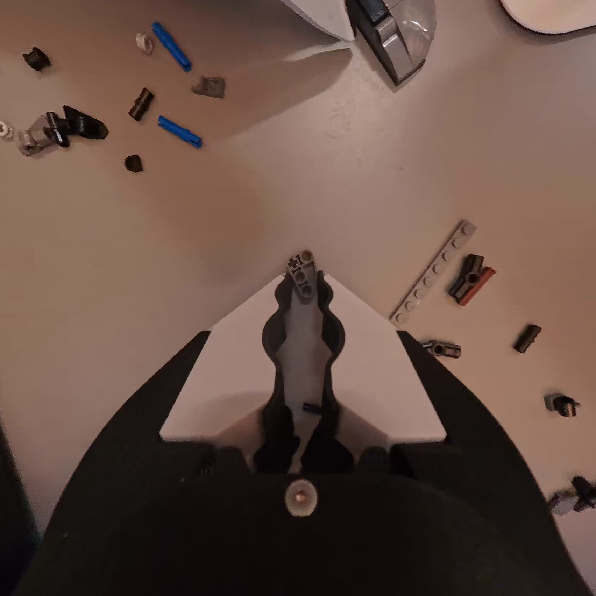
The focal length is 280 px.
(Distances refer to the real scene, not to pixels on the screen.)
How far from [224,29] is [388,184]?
0.115m

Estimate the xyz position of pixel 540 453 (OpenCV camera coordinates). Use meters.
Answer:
(0.139, 0.089, 0.155)

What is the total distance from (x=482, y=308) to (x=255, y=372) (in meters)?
0.134

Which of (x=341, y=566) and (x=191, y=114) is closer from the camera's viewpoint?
(x=341, y=566)

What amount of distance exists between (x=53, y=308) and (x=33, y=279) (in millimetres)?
20

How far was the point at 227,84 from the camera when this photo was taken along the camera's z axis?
5.90 inches

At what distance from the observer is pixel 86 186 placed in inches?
6.36

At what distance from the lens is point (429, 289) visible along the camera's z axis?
0.149m

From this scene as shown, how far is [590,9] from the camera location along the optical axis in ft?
0.425

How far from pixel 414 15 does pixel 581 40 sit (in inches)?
3.23

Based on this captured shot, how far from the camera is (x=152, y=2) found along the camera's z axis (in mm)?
148

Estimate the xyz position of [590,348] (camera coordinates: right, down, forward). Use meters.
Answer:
(0.159, 0.027, 0.148)

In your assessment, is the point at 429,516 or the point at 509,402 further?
the point at 509,402

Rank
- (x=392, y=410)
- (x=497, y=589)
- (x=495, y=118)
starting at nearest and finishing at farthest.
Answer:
(x=497, y=589)
(x=392, y=410)
(x=495, y=118)

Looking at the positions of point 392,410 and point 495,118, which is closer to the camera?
point 392,410

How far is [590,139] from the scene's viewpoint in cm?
13.8

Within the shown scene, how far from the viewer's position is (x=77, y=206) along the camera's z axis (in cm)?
16.3

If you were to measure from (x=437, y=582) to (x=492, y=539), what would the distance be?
0.039 feet

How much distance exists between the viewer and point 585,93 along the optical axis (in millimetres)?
136

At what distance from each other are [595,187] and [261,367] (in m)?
0.188

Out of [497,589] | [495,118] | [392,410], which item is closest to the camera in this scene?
[497,589]

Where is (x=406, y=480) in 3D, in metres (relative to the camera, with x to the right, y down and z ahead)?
(0.020, 0.034, 0.051)

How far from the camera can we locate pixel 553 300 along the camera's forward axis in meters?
0.147
